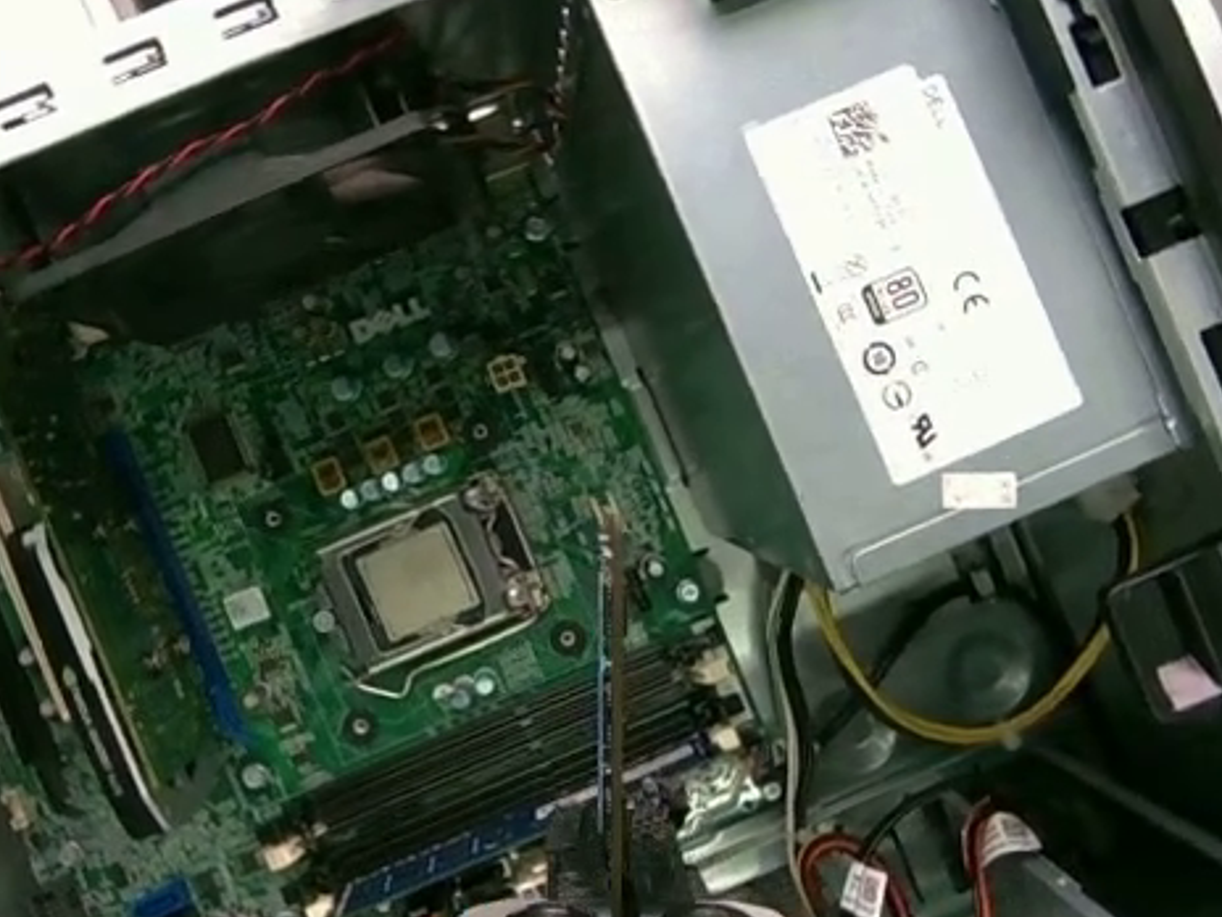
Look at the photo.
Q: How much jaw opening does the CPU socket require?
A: The real width of the CPU socket is roughly 6.8 centimeters.
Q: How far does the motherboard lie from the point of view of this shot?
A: From the lens, the motherboard is about 34.8 centimeters away.
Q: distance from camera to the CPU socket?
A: In this image, the depth of the CPU socket is roughly 34.4 centimeters.
